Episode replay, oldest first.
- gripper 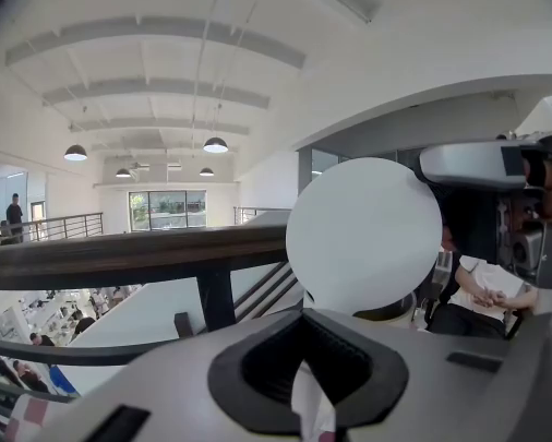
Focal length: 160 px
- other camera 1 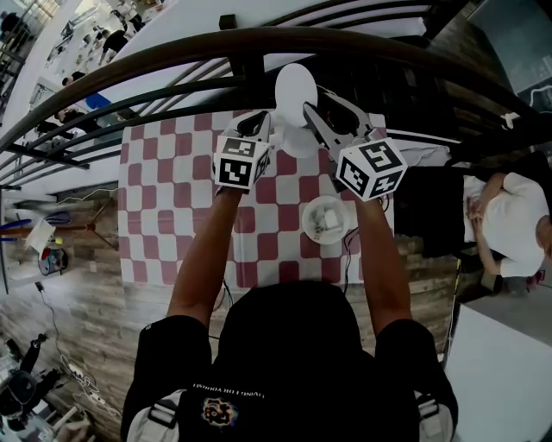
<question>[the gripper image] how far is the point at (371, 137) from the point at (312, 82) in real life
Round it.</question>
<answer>Roughly 1.9 m.</answer>
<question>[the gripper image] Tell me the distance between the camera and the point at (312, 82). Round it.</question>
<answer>Roughly 2.2 m.</answer>
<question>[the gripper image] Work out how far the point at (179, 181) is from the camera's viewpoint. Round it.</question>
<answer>Roughly 5.7 m.</answer>
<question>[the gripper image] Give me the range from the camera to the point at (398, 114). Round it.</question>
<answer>Roughly 2.5 m.</answer>
